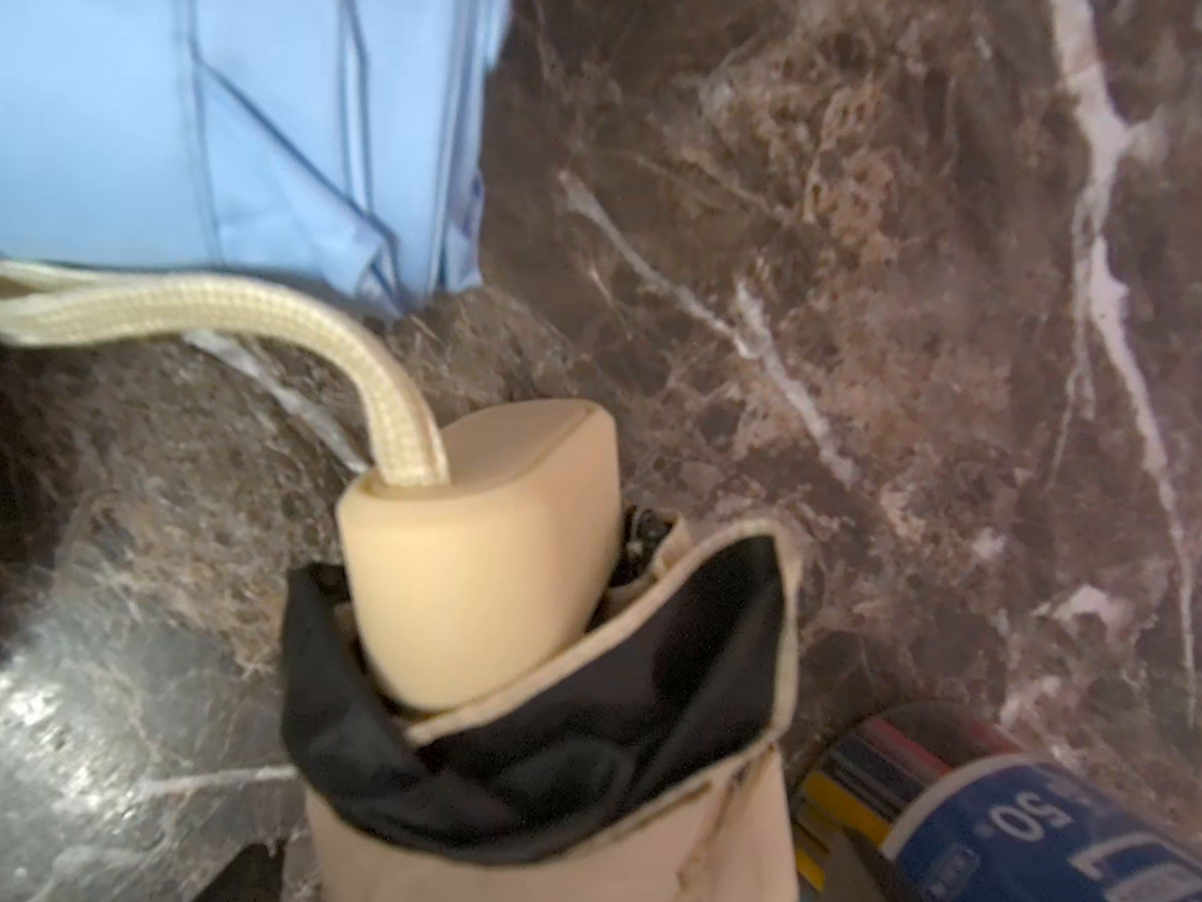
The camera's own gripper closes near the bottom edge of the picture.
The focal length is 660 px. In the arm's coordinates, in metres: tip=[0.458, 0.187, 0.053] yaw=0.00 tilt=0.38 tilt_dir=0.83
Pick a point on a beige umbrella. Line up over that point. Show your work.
Beige umbrella: pixel (502, 580)
Where the gripper would land: (555, 889)
Error right in the image ≈ -0.012 m
Error up in the image ≈ 0.048 m
Image right, in the arm's axes = (cos(yaw), sin(yaw)) = (cos(0.00), sin(0.00)) = (1.000, 0.000)
Image up, in the arm's axes = (-sin(yaw), cos(yaw)) = (0.000, 1.000)
Move = error right · image right + error up · image up = -0.012 · (1.000, 0.000) + 0.048 · (0.000, 1.000) = (-0.012, 0.048) m
Goal = tip + move = (0.458, 0.187) + (-0.012, 0.048) = (0.446, 0.235) m
Distance to move = √((-0.012)² + 0.048²) = 0.049 m
Lined up already (within 0.02 m)? 0.049 ≥ 0.02, so no
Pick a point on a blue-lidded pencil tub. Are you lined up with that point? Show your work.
Blue-lidded pencil tub: pixel (1114, 893)
Where the gripper would land: (555, 889)
Error right in the image ≈ 0.085 m
Error up in the image ≈ -0.005 m
Image right, in the arm's axes = (cos(yaw), sin(yaw)) = (cos(0.00), sin(0.00)) = (1.000, 0.000)
Image up, in the arm's axes = (-sin(yaw), cos(yaw)) = (0.000, 1.000)
Move = error right · image right + error up · image up = 0.085 · (1.000, 0.000) + (-0.005) · (0.000, 1.000) = (0.085, -0.005) m
Goal = tip + move = (0.458, 0.187) + (0.085, -0.005) = (0.543, 0.182) m
Distance to move = √(0.085² + (-0.005)²) = 0.085 m
Lined up (within 0.02 m)? 0.085 ≥ 0.02, so no
